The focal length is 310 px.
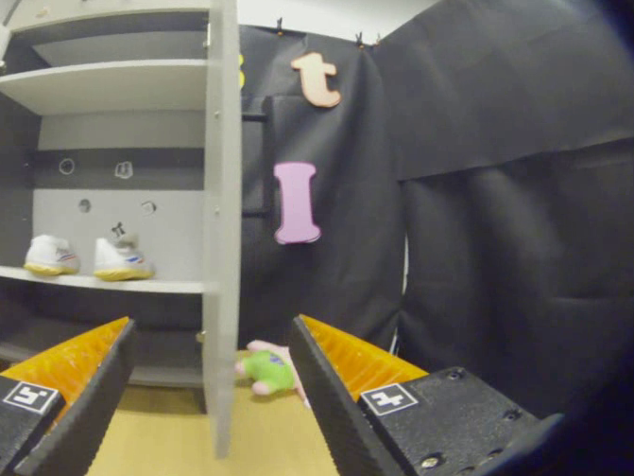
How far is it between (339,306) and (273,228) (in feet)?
1.43

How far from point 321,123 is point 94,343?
3.637ft

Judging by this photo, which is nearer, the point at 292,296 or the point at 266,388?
the point at 266,388

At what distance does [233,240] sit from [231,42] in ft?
0.65

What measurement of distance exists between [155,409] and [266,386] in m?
0.27

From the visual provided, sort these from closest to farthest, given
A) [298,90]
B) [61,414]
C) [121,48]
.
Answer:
[61,414] < [121,48] < [298,90]

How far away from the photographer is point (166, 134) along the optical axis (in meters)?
0.65

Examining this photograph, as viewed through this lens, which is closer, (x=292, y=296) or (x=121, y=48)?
(x=121, y=48)

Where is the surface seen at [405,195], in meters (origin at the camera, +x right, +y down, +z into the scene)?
(0.367, -0.178, 1.178)

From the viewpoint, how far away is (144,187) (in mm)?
640

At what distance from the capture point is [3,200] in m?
0.38

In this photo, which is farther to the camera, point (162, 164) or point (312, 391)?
point (162, 164)

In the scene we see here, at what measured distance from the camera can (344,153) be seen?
1105 millimetres

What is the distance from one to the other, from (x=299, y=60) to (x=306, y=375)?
4.142 ft

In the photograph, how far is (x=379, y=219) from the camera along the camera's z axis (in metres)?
1.17

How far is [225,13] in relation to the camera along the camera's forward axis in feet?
0.67

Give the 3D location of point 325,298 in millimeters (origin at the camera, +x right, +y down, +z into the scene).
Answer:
(42, 254, 1123)

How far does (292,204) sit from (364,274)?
428 mm

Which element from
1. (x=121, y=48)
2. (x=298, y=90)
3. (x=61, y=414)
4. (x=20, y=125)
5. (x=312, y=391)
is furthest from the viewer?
(x=298, y=90)

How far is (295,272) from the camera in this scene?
106.2 cm

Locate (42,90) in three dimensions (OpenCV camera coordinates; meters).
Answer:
(-0.562, -0.365, 0.371)

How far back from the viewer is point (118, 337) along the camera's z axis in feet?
0.37

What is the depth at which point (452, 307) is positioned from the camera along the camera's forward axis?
3.314ft
